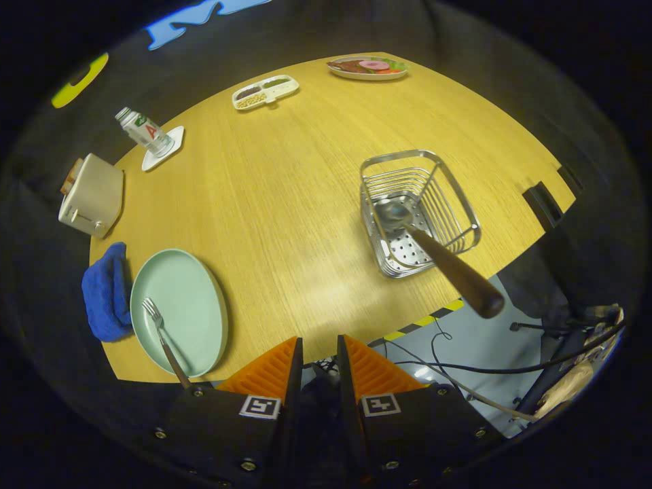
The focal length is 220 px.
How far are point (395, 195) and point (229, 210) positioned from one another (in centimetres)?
23.0

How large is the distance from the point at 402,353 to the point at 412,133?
3.426 ft

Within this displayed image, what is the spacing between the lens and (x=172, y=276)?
266mm

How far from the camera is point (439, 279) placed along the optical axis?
225 mm

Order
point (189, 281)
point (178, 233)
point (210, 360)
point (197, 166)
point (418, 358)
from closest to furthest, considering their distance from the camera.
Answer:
point (210, 360) → point (189, 281) → point (178, 233) → point (197, 166) → point (418, 358)

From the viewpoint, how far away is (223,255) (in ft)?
0.902

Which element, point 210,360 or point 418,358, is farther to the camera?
point 418,358

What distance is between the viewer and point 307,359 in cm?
21.2

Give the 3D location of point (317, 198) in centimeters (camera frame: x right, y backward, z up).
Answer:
(-1.1, -28.4, 6.8)

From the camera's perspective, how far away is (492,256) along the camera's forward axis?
8.75 inches

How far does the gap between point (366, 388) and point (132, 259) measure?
461 mm

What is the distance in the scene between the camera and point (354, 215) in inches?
10.49

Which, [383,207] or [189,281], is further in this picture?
[189,281]

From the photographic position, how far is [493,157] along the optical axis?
10.64 inches

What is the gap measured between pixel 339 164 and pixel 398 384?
0.994 ft

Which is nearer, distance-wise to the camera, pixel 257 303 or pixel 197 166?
pixel 257 303

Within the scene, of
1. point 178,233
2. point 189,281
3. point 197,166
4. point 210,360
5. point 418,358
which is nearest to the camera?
point 210,360

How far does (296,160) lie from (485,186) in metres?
0.289

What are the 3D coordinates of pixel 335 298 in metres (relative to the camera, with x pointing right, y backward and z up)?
(0.010, -0.234, -0.067)

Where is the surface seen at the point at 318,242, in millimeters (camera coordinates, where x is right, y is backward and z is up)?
(-8, -261, 3)

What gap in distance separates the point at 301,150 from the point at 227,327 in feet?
1.022

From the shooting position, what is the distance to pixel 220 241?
0.931 feet

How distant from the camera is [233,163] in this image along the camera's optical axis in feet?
1.112
